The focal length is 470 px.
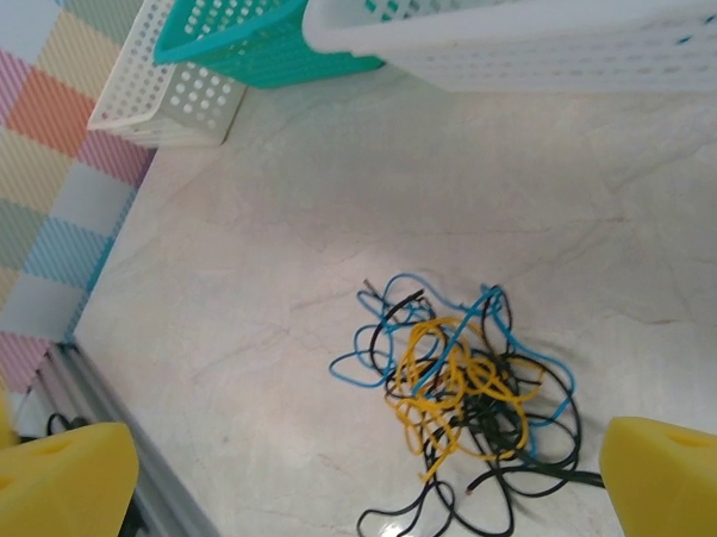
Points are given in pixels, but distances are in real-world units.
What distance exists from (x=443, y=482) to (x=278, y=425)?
13.6 cm

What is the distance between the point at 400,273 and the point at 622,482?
223 millimetres

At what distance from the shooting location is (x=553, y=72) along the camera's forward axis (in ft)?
0.779

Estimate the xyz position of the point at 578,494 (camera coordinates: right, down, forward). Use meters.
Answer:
(0.096, 0.098, 0.202)

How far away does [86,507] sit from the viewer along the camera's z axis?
0.079m

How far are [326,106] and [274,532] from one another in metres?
0.342

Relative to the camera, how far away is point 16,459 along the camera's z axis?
0.075 m

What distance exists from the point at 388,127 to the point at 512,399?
226 mm

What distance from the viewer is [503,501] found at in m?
0.220

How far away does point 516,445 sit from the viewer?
215 mm

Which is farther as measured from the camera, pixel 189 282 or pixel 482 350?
pixel 189 282

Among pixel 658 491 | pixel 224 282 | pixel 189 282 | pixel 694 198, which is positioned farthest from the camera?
pixel 189 282

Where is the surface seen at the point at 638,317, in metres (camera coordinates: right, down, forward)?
(0.126, 0.022, 0.209)

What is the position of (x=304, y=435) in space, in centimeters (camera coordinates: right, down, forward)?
(-3.6, 11.2, 31.3)

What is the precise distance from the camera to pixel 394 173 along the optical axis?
34.0cm

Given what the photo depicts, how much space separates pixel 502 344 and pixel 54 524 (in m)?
0.213

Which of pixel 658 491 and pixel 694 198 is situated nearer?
pixel 658 491

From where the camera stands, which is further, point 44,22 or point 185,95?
point 44,22

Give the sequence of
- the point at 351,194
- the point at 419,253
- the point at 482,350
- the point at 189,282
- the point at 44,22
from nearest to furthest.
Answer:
the point at 482,350
the point at 419,253
the point at 351,194
the point at 189,282
the point at 44,22

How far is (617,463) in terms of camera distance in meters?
0.088

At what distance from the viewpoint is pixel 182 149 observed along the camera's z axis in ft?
1.977

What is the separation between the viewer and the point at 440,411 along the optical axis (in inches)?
9.22

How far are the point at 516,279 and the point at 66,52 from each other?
67.5cm
